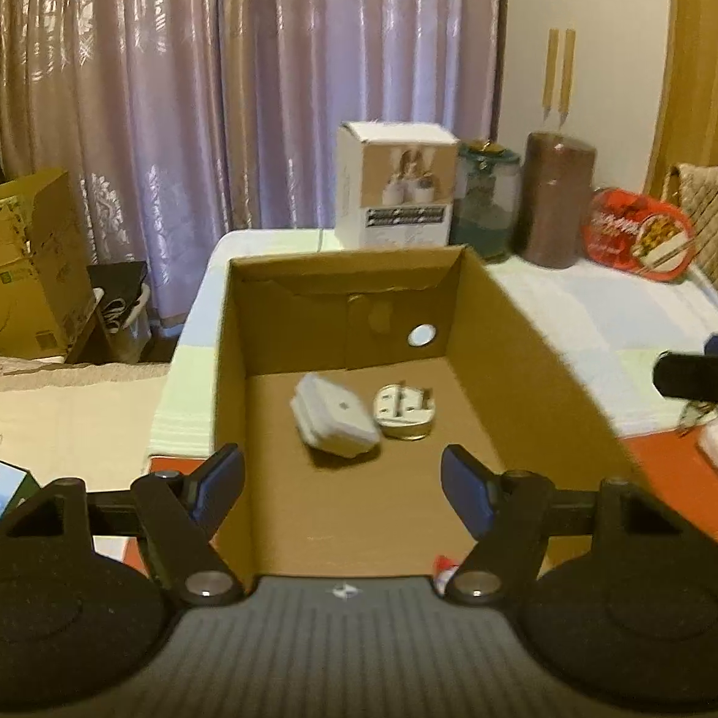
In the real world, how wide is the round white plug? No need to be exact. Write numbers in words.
two inches
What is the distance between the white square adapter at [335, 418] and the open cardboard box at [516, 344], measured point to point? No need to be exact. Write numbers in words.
six inches
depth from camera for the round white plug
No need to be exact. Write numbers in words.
fifteen inches
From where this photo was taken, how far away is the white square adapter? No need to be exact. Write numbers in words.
thirteen inches
